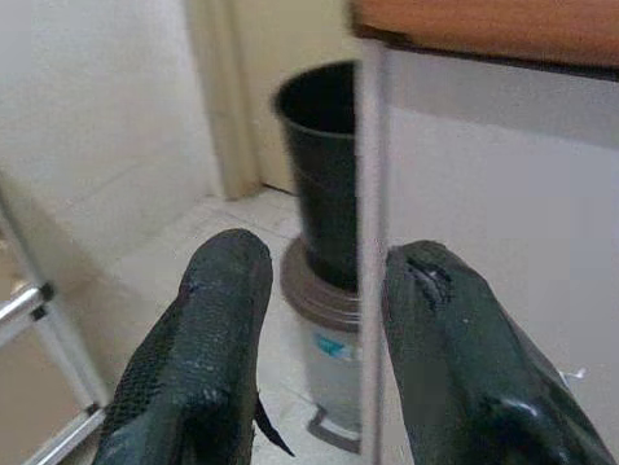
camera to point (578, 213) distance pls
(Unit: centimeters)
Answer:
33.9 cm
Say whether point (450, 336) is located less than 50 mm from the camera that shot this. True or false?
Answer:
False
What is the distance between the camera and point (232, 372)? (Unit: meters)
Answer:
0.062 m
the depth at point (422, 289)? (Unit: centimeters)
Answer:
7.9 cm
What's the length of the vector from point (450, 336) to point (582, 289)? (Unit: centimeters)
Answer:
34.6 cm
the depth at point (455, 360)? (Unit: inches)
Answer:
2.6 in
